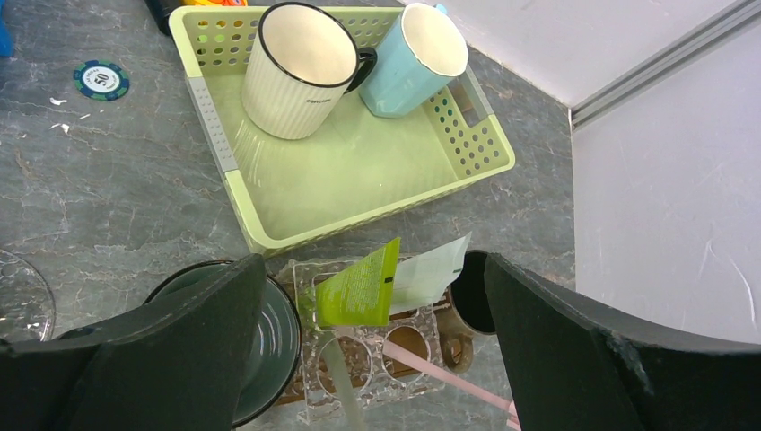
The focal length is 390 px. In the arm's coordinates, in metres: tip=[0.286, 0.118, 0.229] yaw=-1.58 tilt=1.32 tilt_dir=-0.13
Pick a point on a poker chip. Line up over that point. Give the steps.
Poker chip: pixel (101, 80)
Spot straight below the gripper: (299, 307)
Gap right in the image ~ -0.169 m
Gap up in the image ~ 0.197 m
Image right, in the arm's axes = (cos(yaw), sin(yaw)) = (cos(-1.58), sin(-1.58)) = (-0.009, -1.000)
Image up, in the arm's axes = (-sin(yaw), cos(yaw)) = (1.000, -0.009)
Move = gap right * image right + gap up * image up = -0.169 * (-0.009, -1.000) + 0.197 * (1.000, -0.009) = (0.199, 0.167) m
New position = tip + move = (0.286, 0.118) + (0.199, 0.167) = (0.485, 0.285) m
Length of the move = sqrt(0.199**2 + 0.167**2) = 0.260 m
Already lined up (within 0.02 m)? 0.260 >= 0.02, so no
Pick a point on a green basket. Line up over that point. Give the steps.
Green basket: pixel (318, 184)
Spot straight below the gripper: (299, 307)
Gap right in the image ~ 0.033 m
Gap up in the image ~ 0.141 m
Image right, in the arm's axes = (cos(yaw), sin(yaw)) = (cos(-1.58), sin(-1.58)) = (-0.009, -1.000)
Image up, in the arm's axes = (-sin(yaw), cos(yaw)) = (1.000, -0.009)
Move = gap right * image right + gap up * image up = 0.033 * (-0.009, -1.000) + 0.141 * (1.000, -0.009) = (0.141, -0.034) m
New position = tip + move = (0.286, 0.118) + (0.141, -0.034) = (0.427, 0.084) m
Length of the move = sqrt(0.141**2 + (-0.034)**2) = 0.145 m
Already lined up (within 0.02 m)? 0.145 >= 0.02, so no
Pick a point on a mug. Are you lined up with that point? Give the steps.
Mug: pixel (308, 63)
Spot straight below the gripper: (299, 307)
Gap right in the image ~ -0.006 m (measured in the arm's xy plane; from this camera angle, the point appears right of the landing spot)
Gap up in the image ~ 0.217 m
Image right, in the arm's axes = (cos(yaw), sin(yaw)) = (cos(-1.58), sin(-1.58)) = (-0.009, -1.000)
Image up, in the arm's axes = (-sin(yaw), cos(yaw)) = (1.000, -0.009)
Move = gap right * image right + gap up * image up = -0.006 * (-0.009, -1.000) + 0.217 * (1.000, -0.009) = (0.217, 0.004) m
New position = tip + move = (0.286, 0.118) + (0.217, 0.004) = (0.503, 0.122) m
Length of the move = sqrt(0.217**2 + 0.004**2) = 0.217 m
Lined up (within 0.02 m)? 0.217 >= 0.02, so no
